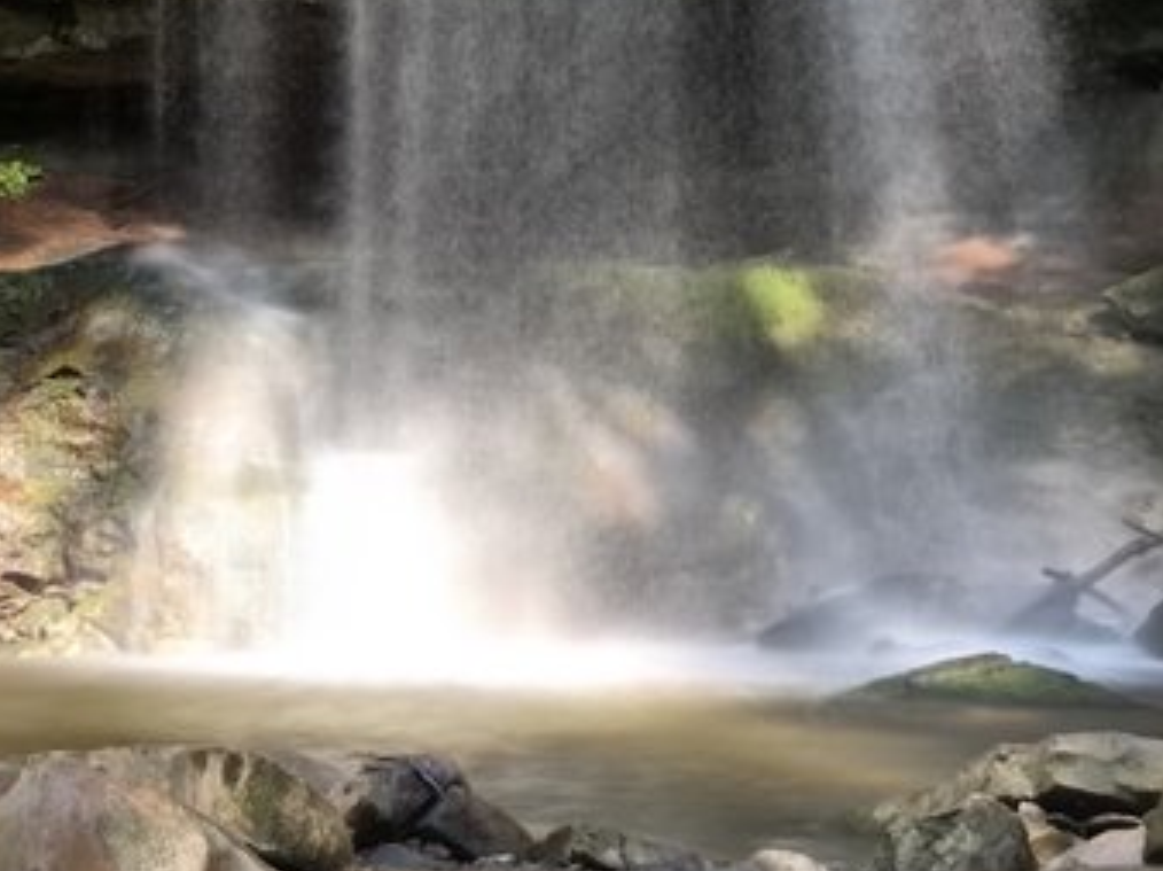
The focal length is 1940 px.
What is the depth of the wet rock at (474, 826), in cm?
521.1
